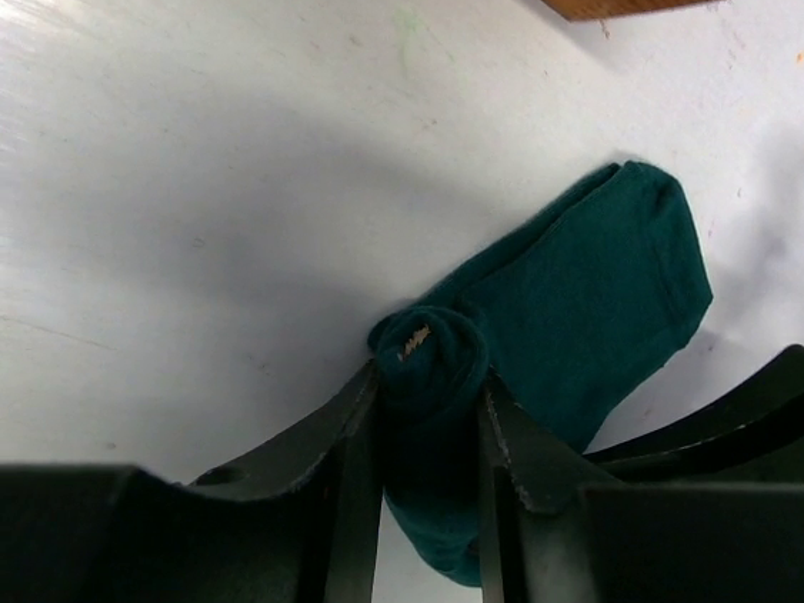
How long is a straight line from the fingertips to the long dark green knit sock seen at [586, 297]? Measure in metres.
0.062

